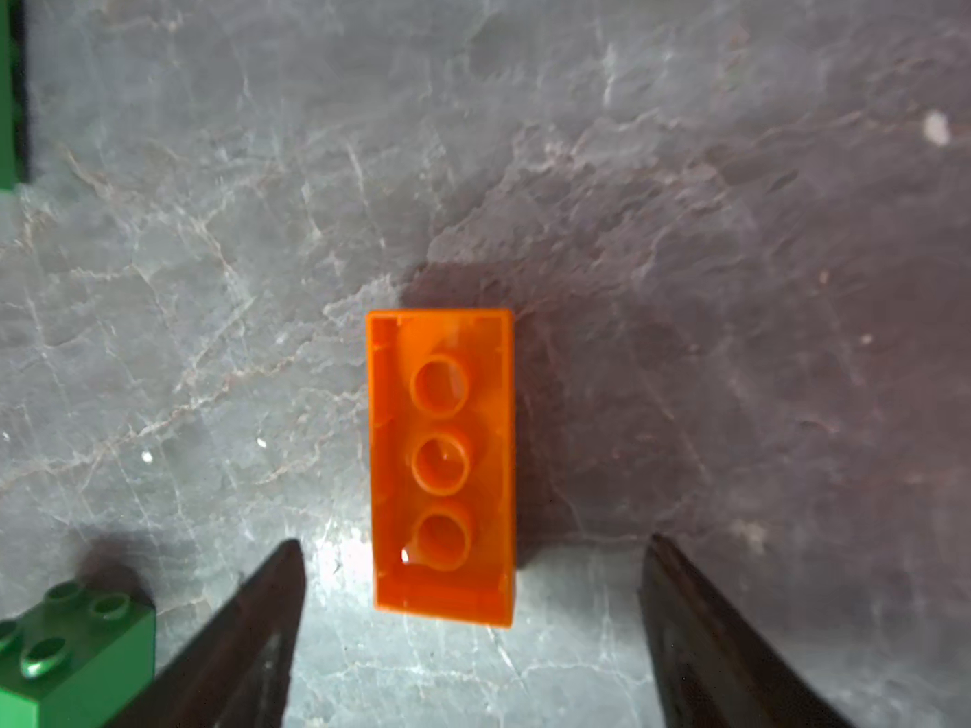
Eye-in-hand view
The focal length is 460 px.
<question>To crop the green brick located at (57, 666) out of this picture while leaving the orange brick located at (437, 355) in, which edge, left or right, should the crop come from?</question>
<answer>left</answer>
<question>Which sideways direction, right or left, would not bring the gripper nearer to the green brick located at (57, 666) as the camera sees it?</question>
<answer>right</answer>
